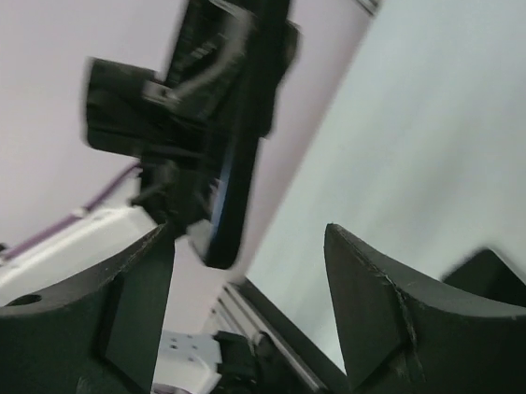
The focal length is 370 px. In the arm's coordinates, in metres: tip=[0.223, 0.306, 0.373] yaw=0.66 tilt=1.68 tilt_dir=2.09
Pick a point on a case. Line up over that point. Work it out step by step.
Case: pixel (495, 278)
Where the gripper would land: (248, 233)
Error right in the picture ≈ -0.012 m, ignoring height (the point only appears right of the landing spot because of the viewpoint)
Error up in the picture ≈ 0.127 m, ignoring height (the point only appears below the landing spot because of the viewpoint)
Picture right, in the arm's axes = (cos(yaw), sin(yaw)) = (cos(0.66), sin(0.66)) = (0.790, 0.613)
Picture up, in the arm's axes = (-sin(yaw), cos(yaw)) = (-0.613, 0.790)
Move = error right · picture right + error up · picture up = -0.012 · (0.790, 0.613) + 0.127 · (-0.613, 0.790) = (-0.087, 0.093) m
Goal = tip + move = (0.223, 0.306) + (-0.087, 0.093) = (0.136, 0.399) m
Distance to move = √((-0.087)² + 0.093²) = 0.127 m
Lined up already (within 0.02 m)? 0.127 ≥ 0.02, so no
